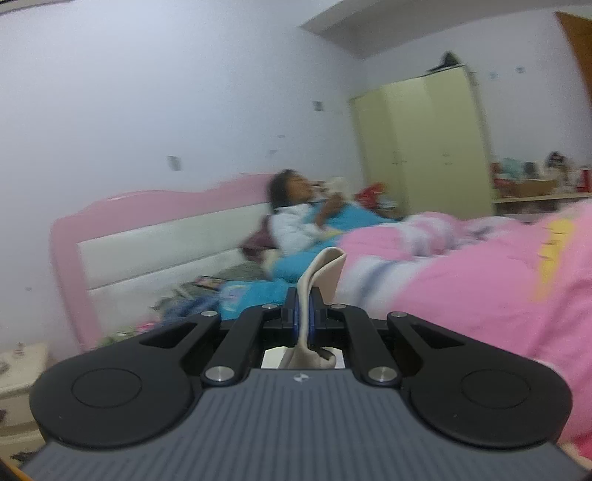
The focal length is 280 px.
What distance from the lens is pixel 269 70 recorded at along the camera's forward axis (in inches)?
64.89

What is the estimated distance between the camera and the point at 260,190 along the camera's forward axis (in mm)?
1517

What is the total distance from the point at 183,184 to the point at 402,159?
1.559 m

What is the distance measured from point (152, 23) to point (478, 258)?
1811mm

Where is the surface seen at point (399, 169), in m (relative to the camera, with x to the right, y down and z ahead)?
(0.754, -0.471, 2.004)

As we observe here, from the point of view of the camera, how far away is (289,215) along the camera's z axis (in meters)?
1.305

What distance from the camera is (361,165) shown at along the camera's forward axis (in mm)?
2275

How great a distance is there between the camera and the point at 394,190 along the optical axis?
2.075m

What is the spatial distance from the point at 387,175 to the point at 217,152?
1.332 metres

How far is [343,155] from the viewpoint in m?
2.092

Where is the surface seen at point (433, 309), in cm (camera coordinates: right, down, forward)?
(19.1, 11.5, 35.7)

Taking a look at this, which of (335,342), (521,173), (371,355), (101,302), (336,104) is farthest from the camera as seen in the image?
(336,104)

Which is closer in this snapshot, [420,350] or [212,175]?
[420,350]

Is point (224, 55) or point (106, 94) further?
point (224, 55)

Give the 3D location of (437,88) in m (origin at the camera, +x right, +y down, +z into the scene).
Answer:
(1.005, -1.050, 1.668)

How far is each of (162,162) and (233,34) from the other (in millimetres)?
1029

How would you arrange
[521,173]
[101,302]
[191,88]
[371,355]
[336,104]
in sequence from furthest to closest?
[336,104] → [521,173] → [191,88] → [101,302] → [371,355]

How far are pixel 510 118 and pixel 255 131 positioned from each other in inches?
77.25

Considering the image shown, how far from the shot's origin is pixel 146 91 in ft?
3.623

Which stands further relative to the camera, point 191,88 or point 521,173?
point 521,173

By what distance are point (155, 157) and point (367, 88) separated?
213.9cm

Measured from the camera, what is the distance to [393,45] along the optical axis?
84.56 inches

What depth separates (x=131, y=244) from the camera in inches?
39.81
